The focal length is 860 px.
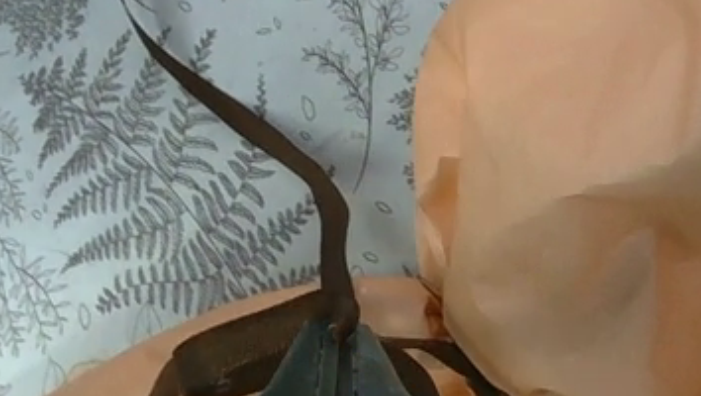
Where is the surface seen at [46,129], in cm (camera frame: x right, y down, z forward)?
(-11.5, -2.6, 32.5)

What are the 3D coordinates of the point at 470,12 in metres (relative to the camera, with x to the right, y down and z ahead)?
(0.024, -0.037, 0.174)

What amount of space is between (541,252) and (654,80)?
0.117 feet

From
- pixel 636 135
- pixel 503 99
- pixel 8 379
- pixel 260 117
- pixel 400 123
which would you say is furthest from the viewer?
pixel 8 379

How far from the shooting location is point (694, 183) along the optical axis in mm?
132

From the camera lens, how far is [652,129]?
0.135 meters

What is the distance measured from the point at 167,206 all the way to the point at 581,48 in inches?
7.00

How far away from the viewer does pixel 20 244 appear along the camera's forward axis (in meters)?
0.319

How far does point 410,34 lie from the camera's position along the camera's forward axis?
0.269 m

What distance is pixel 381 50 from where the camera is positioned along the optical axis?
0.273 m

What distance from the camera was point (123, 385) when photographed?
202 millimetres

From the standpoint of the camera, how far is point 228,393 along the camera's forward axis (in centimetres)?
18.8

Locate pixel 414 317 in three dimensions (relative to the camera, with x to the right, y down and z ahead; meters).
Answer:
(0.015, 0.028, 0.196)

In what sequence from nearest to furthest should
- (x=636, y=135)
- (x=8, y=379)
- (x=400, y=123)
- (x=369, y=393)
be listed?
(x=369, y=393) < (x=636, y=135) < (x=400, y=123) < (x=8, y=379)

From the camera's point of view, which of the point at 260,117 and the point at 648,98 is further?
the point at 260,117

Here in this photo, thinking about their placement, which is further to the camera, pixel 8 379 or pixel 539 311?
pixel 8 379

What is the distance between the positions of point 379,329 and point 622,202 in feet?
0.236

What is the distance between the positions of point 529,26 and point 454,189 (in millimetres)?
41

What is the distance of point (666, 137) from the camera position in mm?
133

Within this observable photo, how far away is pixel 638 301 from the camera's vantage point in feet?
0.525

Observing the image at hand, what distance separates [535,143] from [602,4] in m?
0.028

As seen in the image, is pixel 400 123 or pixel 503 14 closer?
pixel 503 14
